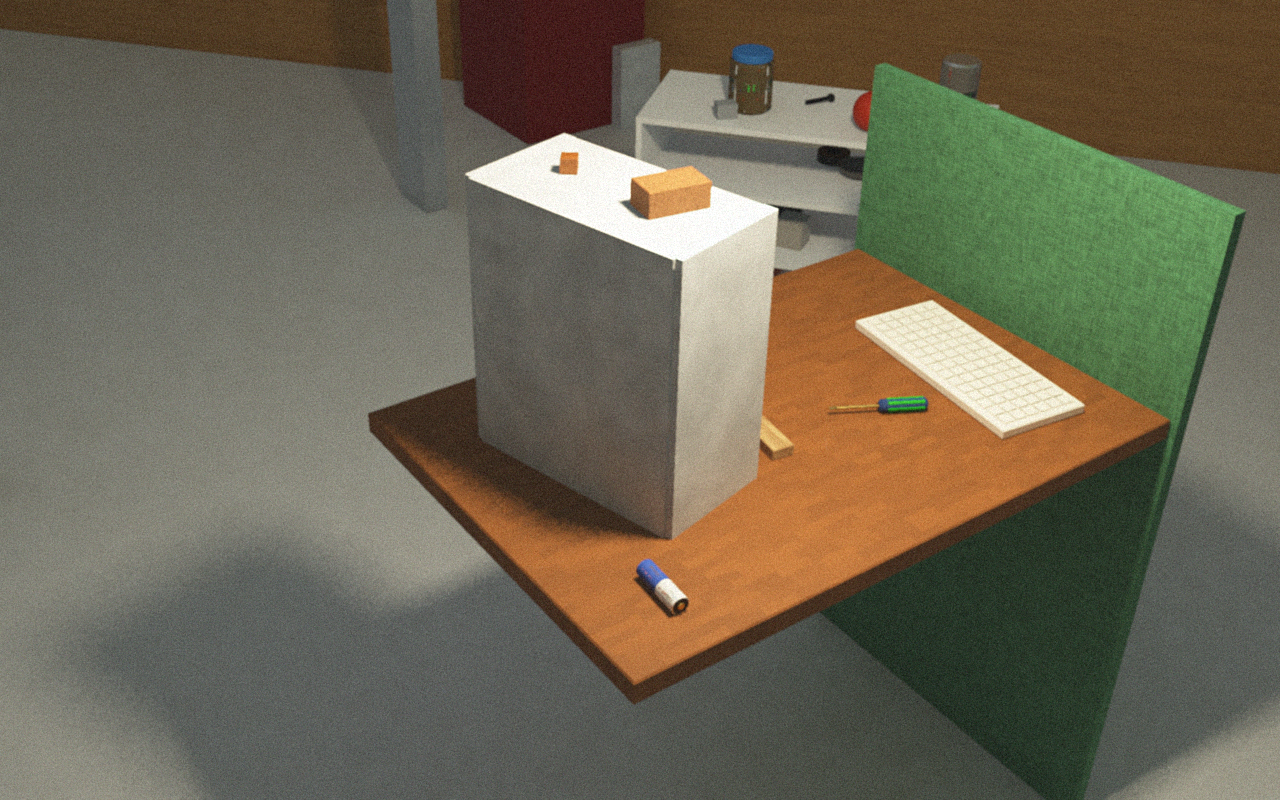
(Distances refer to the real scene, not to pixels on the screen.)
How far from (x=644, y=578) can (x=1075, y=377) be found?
705mm

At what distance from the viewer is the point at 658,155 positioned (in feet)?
9.361

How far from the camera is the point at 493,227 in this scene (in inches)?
58.73

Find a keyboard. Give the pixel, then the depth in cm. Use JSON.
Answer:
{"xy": [969, 369], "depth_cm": 179.4}

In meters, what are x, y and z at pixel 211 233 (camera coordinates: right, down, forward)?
(-1.144, -0.444, 3.739)

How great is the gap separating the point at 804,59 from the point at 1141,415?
2873mm

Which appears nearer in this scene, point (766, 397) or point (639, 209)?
point (639, 209)

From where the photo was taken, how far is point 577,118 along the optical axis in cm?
434.9

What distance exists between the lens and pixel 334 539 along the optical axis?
265.7 cm

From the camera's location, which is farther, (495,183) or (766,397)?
(766,397)

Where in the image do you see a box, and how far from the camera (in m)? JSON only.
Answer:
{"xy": [670, 192], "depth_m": 1.400}

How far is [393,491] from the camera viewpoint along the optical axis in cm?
278.8

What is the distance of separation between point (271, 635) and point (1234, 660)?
5.475 feet

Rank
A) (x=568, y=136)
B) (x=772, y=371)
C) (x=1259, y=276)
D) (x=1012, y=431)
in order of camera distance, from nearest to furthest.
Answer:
(x=568, y=136)
(x=1012, y=431)
(x=772, y=371)
(x=1259, y=276)

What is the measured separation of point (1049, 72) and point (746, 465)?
3.056m

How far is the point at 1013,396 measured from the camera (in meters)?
1.741

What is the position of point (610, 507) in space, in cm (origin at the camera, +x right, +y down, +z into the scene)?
(-3.3, 12.0, 155.7)

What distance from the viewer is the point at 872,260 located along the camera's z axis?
82.05 inches

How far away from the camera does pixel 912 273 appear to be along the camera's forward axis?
2041 mm
